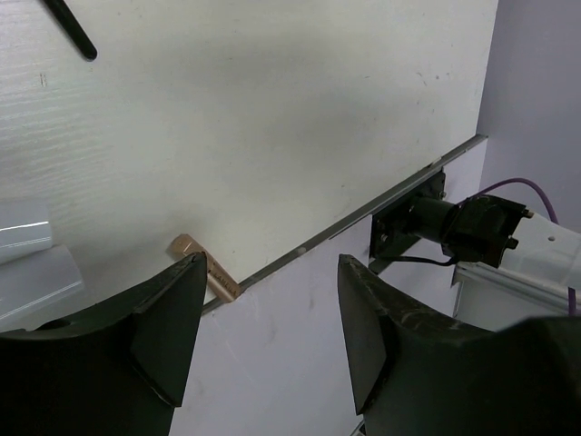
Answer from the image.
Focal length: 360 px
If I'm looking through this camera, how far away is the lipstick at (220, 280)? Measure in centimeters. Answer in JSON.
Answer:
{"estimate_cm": 30.2}
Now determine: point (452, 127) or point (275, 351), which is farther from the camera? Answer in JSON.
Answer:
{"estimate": "point (452, 127)"}
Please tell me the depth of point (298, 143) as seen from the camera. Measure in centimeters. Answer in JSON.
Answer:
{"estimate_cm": 34.0}
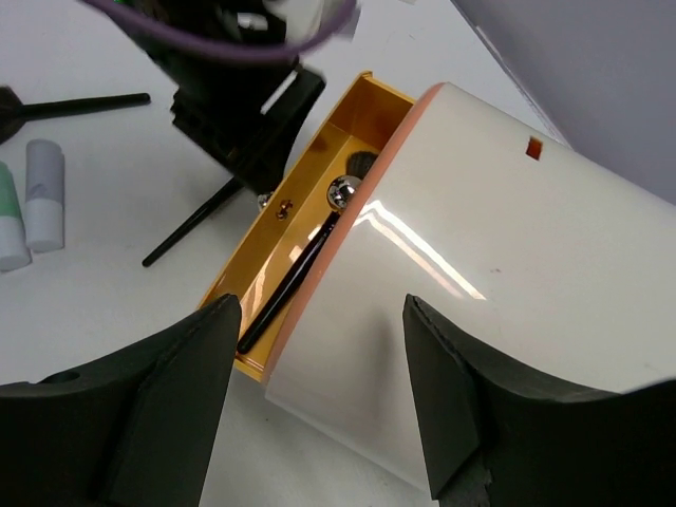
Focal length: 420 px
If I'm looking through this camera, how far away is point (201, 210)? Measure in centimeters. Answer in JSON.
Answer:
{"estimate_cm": 43.7}
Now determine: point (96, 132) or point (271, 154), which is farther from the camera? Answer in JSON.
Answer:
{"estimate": "point (96, 132)"}
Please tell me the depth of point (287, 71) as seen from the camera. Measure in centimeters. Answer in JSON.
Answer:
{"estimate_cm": 28.7}
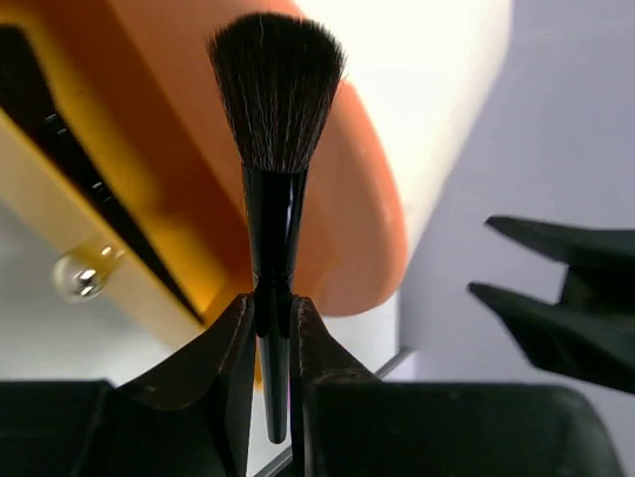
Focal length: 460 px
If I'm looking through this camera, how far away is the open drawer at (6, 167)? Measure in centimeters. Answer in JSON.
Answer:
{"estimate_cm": 16.0}
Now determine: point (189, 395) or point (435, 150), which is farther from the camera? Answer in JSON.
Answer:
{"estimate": "point (435, 150)"}
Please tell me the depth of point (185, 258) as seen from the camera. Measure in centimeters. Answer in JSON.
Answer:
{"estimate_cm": 29.1}
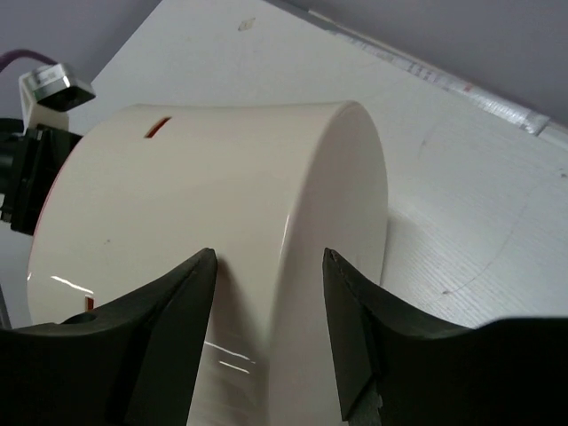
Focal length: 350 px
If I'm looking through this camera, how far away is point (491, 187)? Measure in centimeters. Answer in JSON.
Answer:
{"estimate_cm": 34.9}
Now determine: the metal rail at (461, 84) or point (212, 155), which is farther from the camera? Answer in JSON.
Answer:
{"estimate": "metal rail at (461, 84)"}
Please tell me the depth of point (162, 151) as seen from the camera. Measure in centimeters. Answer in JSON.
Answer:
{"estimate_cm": 19.4}
